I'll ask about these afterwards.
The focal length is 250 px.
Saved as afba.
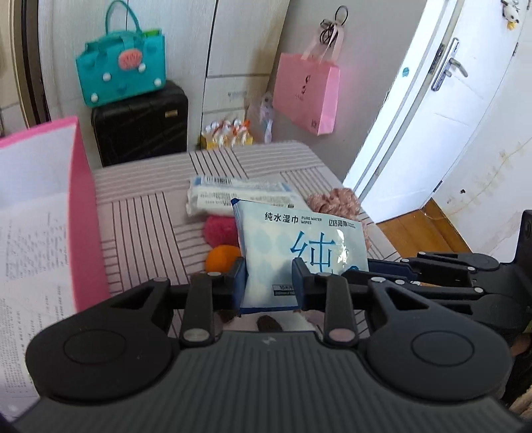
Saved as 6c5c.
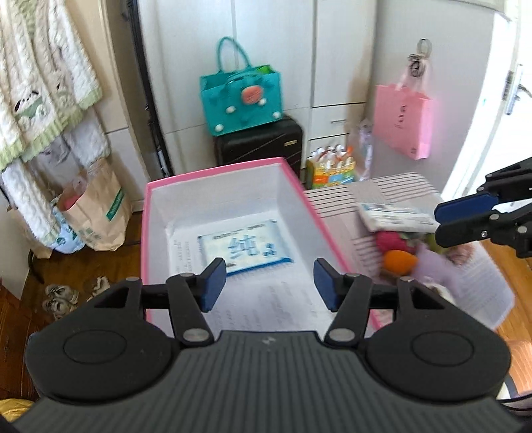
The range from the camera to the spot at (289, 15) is 76.1 cm.
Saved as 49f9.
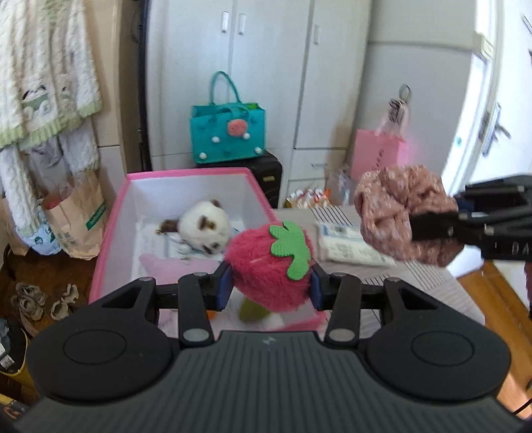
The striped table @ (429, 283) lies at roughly 35.9 cm from the camera.
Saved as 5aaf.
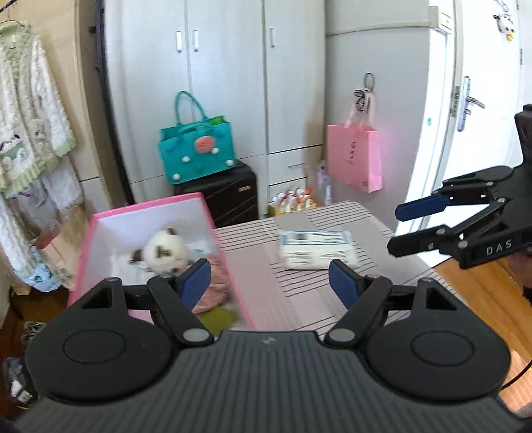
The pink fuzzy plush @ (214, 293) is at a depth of 29.6 cm.
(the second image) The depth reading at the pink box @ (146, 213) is 27.3 cm.
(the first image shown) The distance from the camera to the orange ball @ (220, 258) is 22.1 cm.
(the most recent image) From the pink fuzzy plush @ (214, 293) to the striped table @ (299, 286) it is 14.0 cm.
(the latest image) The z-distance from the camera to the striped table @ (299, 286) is 37.2 cm.
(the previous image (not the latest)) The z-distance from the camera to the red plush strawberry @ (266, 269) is 11.6 cm.
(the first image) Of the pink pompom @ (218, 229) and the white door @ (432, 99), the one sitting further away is the white door.
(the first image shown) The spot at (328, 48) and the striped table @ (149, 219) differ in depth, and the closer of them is the striped table @ (149, 219).
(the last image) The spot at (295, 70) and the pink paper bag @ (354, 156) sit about 50.3 cm from each other.
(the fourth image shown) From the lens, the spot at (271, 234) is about 48.2 cm away.
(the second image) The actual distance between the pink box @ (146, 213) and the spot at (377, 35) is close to 125.8 cm.
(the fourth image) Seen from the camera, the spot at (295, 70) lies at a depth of 105.6 cm.
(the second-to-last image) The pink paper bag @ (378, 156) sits 98.6 cm from the camera.
